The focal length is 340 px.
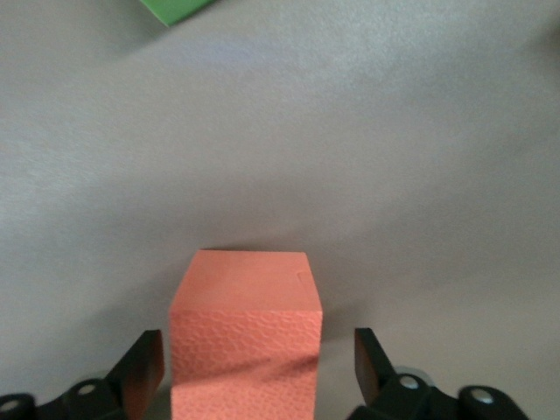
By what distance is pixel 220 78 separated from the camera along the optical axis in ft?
0.54

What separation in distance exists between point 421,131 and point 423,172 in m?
0.02

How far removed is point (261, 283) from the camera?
0.15 m

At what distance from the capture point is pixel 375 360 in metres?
0.12

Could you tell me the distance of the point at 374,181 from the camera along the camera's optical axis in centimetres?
17.9

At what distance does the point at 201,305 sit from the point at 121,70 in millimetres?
118

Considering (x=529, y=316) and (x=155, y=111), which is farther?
(x=529, y=316)

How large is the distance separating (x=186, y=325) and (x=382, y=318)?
4.82 inches

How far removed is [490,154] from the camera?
17.8cm

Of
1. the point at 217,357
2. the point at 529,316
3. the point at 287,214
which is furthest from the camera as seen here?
the point at 529,316

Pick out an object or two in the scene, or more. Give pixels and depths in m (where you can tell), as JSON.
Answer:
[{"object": "orange block", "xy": [246, 323], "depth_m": 0.124}, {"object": "green block", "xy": [176, 8]}]

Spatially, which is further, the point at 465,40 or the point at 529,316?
the point at 529,316

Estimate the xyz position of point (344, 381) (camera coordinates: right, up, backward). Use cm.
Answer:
(3.8, -10.5, -20.7)

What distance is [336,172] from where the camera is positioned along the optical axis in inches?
6.96

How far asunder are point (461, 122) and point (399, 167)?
0.04 metres

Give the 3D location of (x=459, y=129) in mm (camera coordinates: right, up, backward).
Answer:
(92, 42, -174)

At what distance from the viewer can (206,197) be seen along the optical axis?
177 mm

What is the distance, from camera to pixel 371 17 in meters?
0.16
